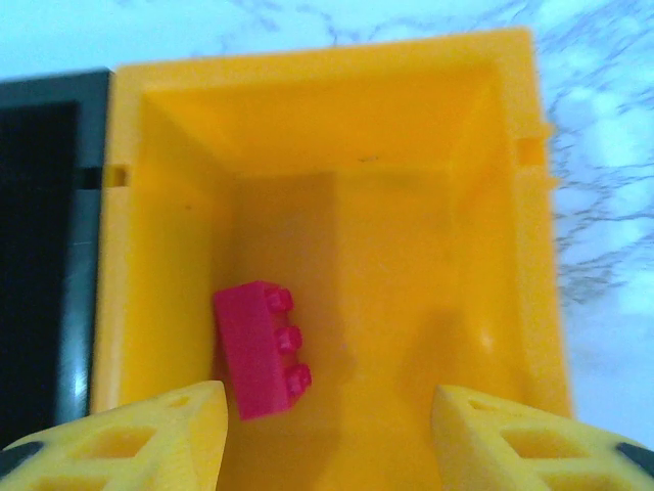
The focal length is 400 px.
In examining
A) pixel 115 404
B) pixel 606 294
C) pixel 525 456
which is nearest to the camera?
pixel 525 456

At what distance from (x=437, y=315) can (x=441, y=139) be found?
0.236ft

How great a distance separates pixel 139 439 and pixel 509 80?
0.119 metres

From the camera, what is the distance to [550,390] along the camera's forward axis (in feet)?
0.310

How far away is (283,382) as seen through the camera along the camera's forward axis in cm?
14.3

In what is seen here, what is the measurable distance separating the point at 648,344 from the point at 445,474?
0.129 meters

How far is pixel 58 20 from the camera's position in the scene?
223 mm

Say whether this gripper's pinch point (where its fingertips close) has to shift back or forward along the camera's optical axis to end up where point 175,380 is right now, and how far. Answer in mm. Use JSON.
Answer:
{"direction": "forward", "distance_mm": 34}

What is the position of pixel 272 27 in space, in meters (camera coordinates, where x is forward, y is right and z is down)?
(0.203, -0.028, -0.112)

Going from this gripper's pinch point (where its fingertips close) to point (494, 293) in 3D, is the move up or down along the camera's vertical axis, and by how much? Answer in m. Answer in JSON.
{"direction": "up", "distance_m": 0.022}

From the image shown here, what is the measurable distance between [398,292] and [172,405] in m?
0.113

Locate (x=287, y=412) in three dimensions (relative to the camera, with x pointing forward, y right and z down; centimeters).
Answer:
(17.2, -1.7, 7.0)

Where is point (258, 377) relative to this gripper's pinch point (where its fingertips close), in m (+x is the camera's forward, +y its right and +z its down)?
(0.051, -0.025, 0.010)

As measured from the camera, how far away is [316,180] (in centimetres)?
18.5

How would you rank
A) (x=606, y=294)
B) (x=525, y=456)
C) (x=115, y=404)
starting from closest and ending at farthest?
1. (x=525, y=456)
2. (x=115, y=404)
3. (x=606, y=294)

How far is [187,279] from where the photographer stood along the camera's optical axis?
138 millimetres

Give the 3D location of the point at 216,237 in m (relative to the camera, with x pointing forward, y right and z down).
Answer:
(0.162, -0.045, -0.004)

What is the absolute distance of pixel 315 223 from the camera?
182mm

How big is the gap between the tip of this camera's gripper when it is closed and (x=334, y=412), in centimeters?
8.4

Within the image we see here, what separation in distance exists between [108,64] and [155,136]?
130 mm

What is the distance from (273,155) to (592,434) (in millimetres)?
140

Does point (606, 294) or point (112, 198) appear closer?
point (112, 198)

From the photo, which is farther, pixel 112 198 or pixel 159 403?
pixel 112 198

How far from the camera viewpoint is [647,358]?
159 millimetres

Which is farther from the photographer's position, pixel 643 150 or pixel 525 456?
pixel 643 150

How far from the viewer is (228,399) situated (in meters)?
0.166

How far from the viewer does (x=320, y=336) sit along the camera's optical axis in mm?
175
